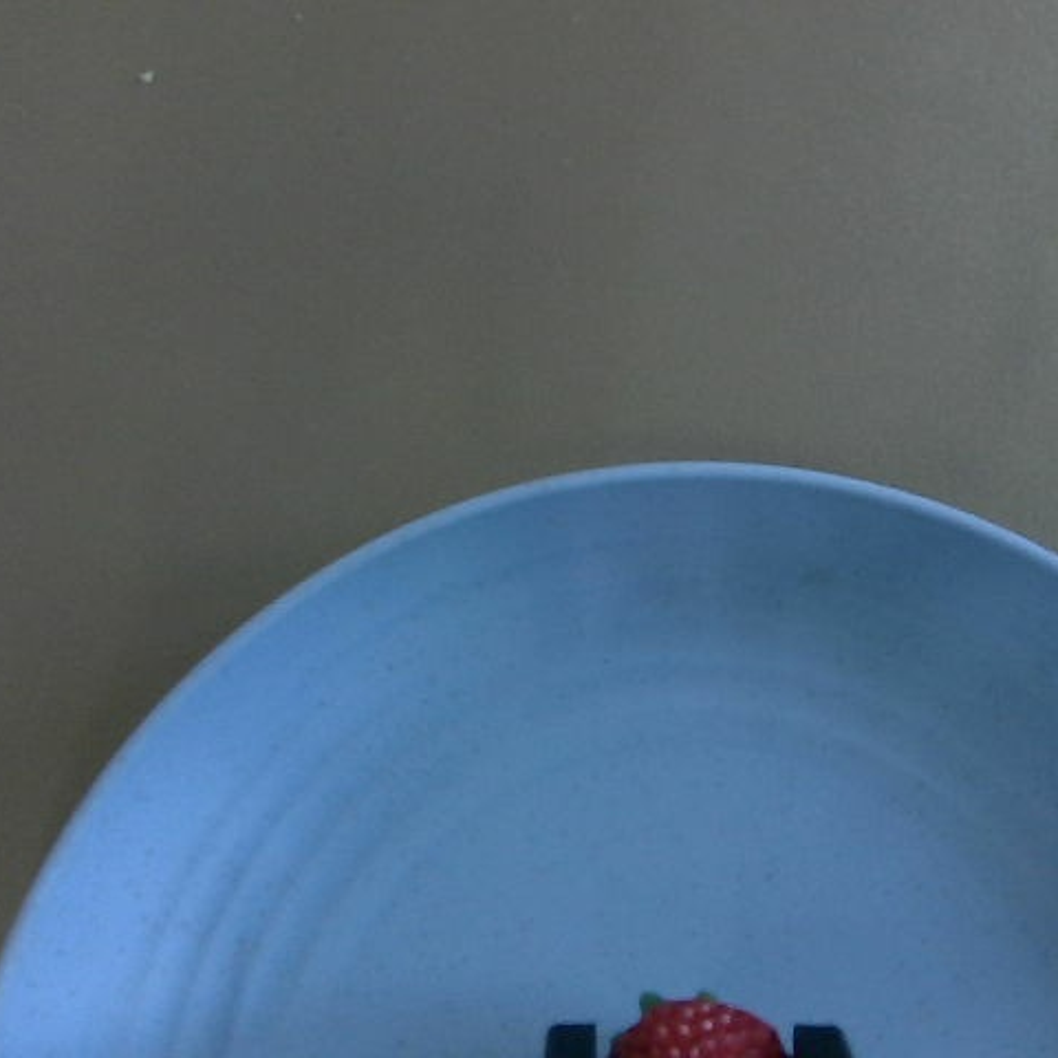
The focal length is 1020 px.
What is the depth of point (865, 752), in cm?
18.0
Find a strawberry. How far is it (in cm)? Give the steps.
Position in the image: (699, 1026)
Endpoints: (633, 1026), (770, 1026)
Span in the image = 770 − 633 = 137 px
True span ≈ 2.1 cm
Depth = focal length × true span / span in the image = 1020 × 2.1 / 137 = 15.6 cm
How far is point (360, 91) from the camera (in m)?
0.22
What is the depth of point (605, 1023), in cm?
17.5
